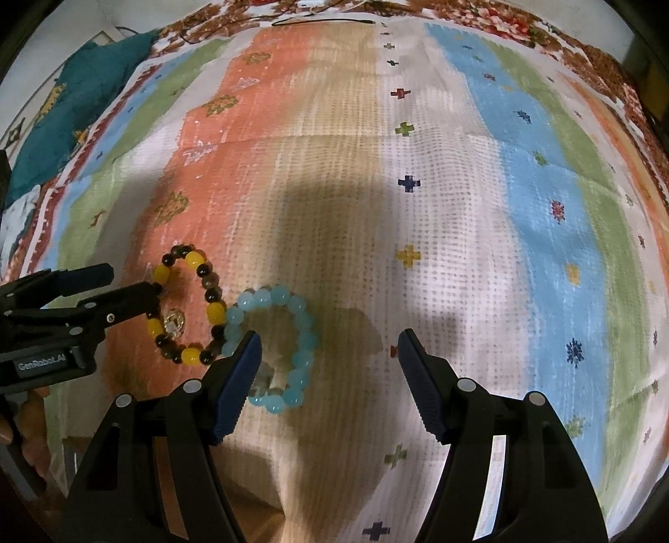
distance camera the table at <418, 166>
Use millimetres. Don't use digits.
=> One hundred seventy-two millimetres
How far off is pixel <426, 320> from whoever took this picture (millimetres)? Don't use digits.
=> One hundred thirty-eight millimetres
